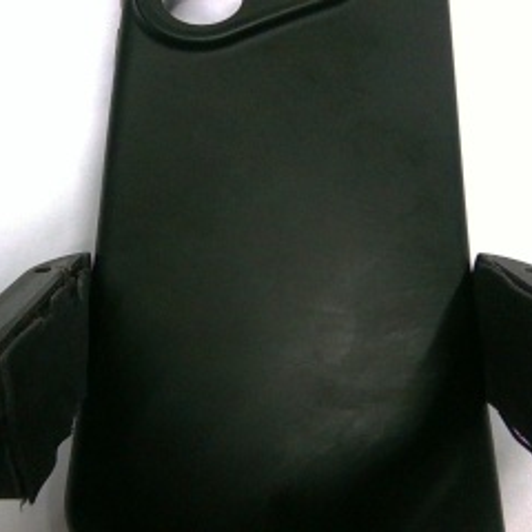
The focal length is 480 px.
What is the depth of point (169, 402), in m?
0.078
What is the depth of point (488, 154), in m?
0.114
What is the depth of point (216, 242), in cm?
8.4
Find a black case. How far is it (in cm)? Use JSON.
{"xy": [284, 413], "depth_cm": 7.7}
